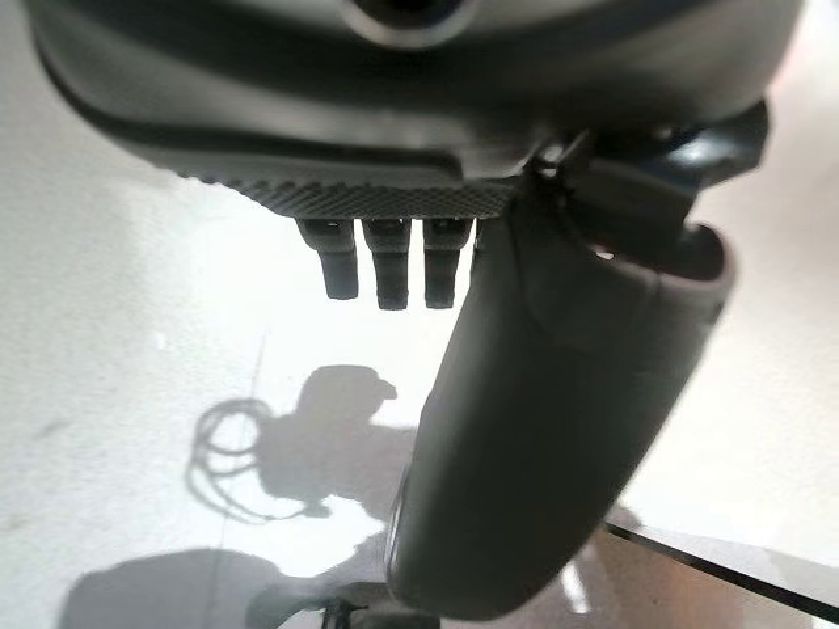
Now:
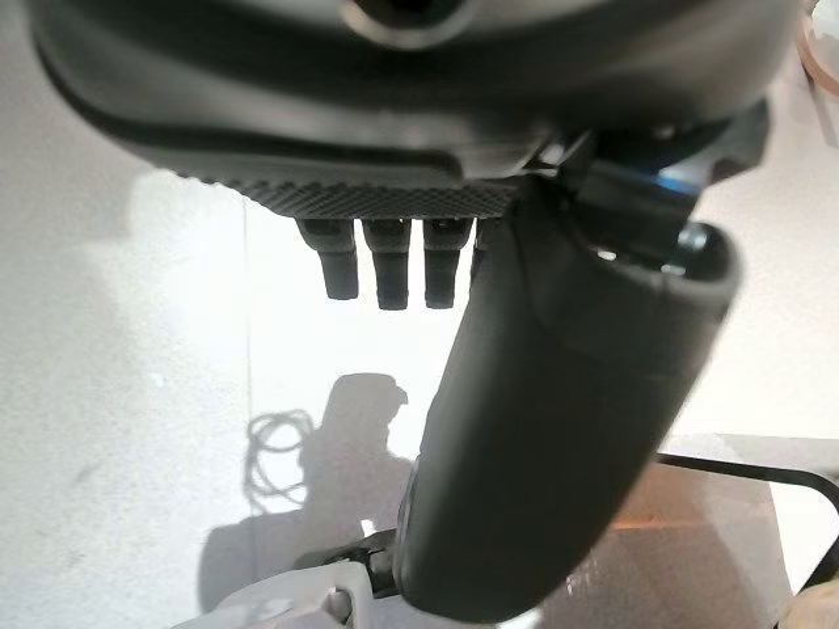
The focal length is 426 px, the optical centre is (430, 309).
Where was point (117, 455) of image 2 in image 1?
[94, 415]
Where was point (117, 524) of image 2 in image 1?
[72, 495]
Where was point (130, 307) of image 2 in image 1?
[152, 255]
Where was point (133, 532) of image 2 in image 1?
[87, 508]
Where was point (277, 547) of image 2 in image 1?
[244, 564]
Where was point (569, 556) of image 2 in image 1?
on the gripper
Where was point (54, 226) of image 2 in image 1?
[96, 153]
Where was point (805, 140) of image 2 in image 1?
out of view
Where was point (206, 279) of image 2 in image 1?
[239, 245]
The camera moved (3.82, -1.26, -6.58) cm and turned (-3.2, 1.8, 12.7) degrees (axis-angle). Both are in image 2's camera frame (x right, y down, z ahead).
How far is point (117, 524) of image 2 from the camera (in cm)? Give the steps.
In image 1: (72, 495)
Lens distortion: small
Without the rotation = (72, 495) rotated by (3.2, -1.8, -12.7) degrees = (107, 546)
Disparity in y = 546 − 524 = 22 px
Pixels from centre = 546 − 309 = 237 px
Depth = (focal length × move down − pixels from centre × move ahead) ÷ disparity = (426 × (-1.26) − 237 × (-6.58)) ÷ 22 = (-536.76 − (-1559.46)) ÷ 22 = 1022.7 ÷ 22 = 46.5 cm
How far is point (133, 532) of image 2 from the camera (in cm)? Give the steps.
In image 1: (87, 508)
Lens distortion: small
Without the rotation = (87, 508) rotated by (3.2, -1.8, -12.7) degrees = (125, 555)
Disparity in y = 555 − 532 = 23 px
Pixels from centre = 555 − 309 = 246 px
Depth = (focal length × move down − pixels from centre × move ahead) ÷ disparity = (426 × (-1.26) − 246 × (-6.58)) ÷ 23 = (-536.76 − (-1618.68)) ÷ 23 = 1081.92 ÷ 23 = 47.0 cm
